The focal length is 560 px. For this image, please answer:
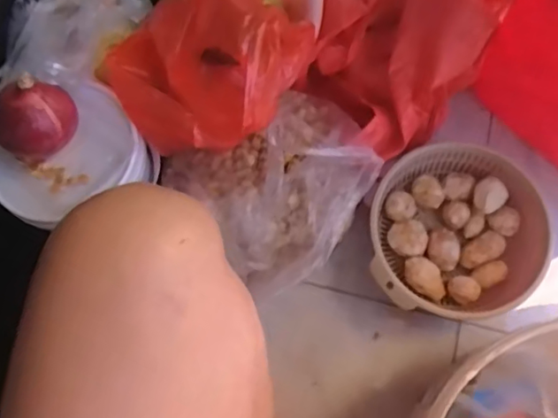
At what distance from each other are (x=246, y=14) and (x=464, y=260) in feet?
1.351

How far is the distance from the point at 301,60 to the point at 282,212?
0.172 meters

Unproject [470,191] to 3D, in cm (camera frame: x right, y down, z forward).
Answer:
(24.7, -2.2, 72.0)

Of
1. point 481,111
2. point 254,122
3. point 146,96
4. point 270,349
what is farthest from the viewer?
point 481,111

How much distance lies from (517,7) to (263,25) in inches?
10.80

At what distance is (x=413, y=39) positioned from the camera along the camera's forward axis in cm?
65.9

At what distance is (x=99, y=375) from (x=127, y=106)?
357mm

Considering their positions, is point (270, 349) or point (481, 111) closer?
point (270, 349)

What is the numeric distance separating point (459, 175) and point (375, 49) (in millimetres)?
206

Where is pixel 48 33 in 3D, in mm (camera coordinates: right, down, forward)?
(-257, -195, 621)

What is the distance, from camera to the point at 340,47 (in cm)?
70.2

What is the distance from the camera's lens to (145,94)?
0.603m

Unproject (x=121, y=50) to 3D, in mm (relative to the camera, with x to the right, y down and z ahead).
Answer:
(-162, -163, 574)

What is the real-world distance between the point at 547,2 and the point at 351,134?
0.813 ft

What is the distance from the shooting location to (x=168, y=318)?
31.0cm

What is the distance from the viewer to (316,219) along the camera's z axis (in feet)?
2.022

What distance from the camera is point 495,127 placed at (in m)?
0.781

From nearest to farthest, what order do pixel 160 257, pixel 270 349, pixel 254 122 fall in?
pixel 160 257 → pixel 254 122 → pixel 270 349

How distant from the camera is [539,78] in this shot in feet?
2.046

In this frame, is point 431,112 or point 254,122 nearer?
point 254,122

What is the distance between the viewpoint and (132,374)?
1.005 feet

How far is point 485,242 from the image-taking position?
713 mm

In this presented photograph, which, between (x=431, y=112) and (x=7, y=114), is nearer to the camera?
(x=7, y=114)
